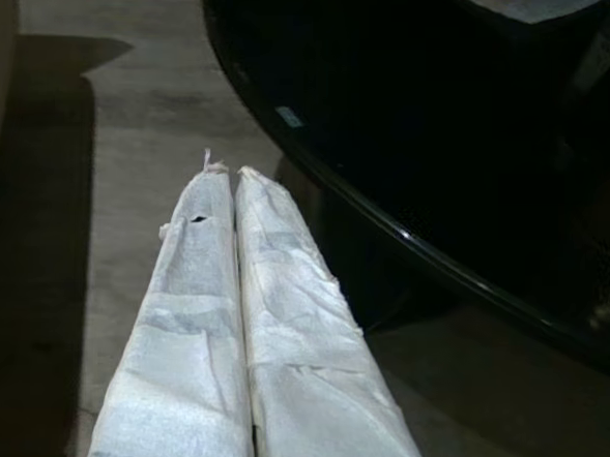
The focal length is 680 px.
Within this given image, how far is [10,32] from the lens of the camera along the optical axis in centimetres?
90.0

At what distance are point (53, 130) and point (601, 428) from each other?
90.6 cm

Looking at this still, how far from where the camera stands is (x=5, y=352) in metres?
0.788

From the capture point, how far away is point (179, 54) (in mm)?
1310

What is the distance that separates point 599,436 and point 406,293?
0.291 metres

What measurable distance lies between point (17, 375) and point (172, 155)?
469mm

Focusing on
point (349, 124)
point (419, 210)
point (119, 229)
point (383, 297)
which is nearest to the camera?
point (419, 210)

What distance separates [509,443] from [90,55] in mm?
970

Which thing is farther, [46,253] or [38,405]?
[46,253]

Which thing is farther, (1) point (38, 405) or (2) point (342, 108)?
(1) point (38, 405)

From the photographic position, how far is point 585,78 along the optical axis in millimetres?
643

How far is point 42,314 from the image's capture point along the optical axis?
837mm

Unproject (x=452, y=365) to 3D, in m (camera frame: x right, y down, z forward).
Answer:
(0.183, 0.179, 0.926)

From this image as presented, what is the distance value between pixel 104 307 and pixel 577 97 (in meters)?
0.594

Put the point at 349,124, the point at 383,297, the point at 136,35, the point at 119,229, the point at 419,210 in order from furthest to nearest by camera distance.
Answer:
1. the point at 136,35
2. the point at 119,229
3. the point at 383,297
4. the point at 349,124
5. the point at 419,210

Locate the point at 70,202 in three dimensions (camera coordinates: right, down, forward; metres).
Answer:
(-0.361, -0.041, 0.985)

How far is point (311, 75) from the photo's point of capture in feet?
1.854

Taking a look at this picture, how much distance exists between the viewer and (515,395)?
3.011 ft

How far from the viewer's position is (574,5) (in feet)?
2.385

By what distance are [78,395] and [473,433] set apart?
1.580 ft

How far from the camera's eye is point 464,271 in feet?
1.436

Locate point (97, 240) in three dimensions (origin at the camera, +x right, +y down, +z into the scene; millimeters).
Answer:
(-304, 18, 942)

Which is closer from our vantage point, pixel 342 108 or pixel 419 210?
pixel 419 210
